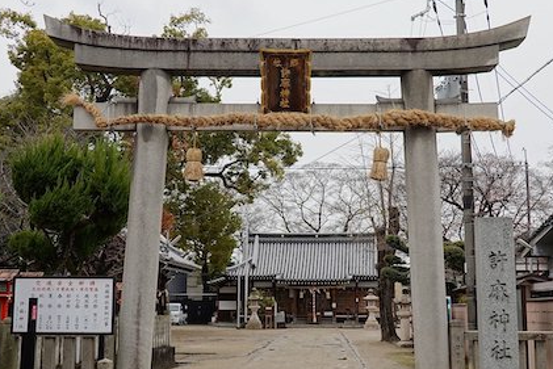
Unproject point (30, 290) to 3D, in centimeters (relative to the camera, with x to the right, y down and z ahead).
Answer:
(-351, 152, 981)

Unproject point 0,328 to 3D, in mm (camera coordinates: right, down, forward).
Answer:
(-4011, 2101, 9988)

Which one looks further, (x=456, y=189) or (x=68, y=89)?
(x=456, y=189)

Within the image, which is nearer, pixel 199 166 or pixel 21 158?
pixel 199 166

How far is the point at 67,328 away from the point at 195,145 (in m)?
3.37

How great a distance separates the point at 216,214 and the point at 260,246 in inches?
547

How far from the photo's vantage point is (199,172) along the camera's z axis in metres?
10.8

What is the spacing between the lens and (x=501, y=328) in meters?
9.05

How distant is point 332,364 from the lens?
1860cm

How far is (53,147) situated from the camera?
515 inches

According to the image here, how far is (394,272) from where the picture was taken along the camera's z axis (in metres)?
24.9

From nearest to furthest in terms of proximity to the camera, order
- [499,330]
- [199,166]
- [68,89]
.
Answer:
1. [499,330]
2. [199,166]
3. [68,89]

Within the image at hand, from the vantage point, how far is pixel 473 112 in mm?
10352

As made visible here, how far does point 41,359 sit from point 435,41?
7.54 m

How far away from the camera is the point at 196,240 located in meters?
41.2

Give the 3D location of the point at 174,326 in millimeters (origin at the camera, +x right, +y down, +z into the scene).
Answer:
(-6775, 9387, 45206)

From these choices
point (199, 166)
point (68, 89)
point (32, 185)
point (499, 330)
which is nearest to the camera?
point (499, 330)

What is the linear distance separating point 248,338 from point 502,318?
77.3 ft

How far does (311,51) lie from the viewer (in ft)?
34.3

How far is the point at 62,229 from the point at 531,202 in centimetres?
3240

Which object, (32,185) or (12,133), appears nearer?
(32,185)

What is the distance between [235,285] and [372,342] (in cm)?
2008

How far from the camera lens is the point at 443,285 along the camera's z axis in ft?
32.7
